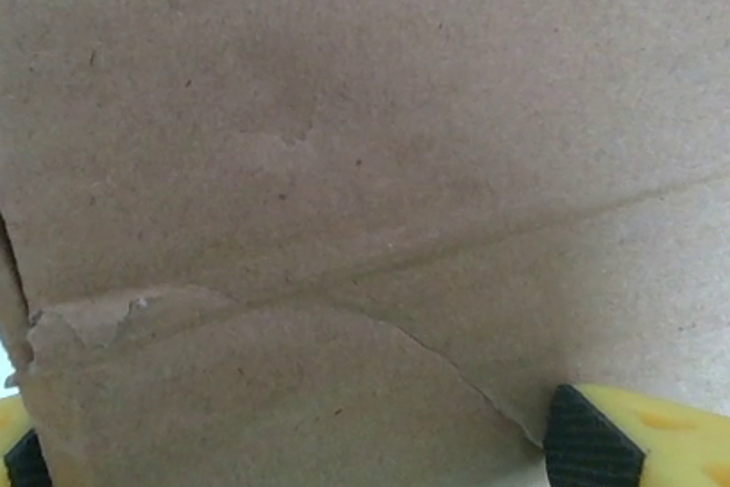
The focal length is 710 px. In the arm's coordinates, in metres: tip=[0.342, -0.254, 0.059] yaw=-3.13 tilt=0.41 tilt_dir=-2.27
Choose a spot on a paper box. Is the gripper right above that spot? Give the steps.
Paper box: pixel (380, 47)
Going straight down, the gripper lands at: (321, 422)
Gap right in the picture ≈ 0.002 m
Gap up in the picture ≈ 0.049 m
Picture right, in the arm's axes = (cos(yaw), sin(yaw)) = (cos(-3.13), sin(-3.13)) = (-1.000, -0.012)
Picture up, in the arm's axes = (-sin(yaw), cos(yaw)) = (0.012, -1.000)
Move = gap right × picture right + gap up × picture up = 0.002 × (-1.000, -0.012) + 0.049 × (0.012, -1.000) = (-0.001, -0.049) m
Goal = tip + move = (0.342, -0.254) + (-0.001, -0.049) = (0.341, -0.303) m
Length of the move = √((-0.001)² + (-0.049)²) = 0.049 m
Lined up (within 0.02 m)? 0.049 ≥ 0.02, so no
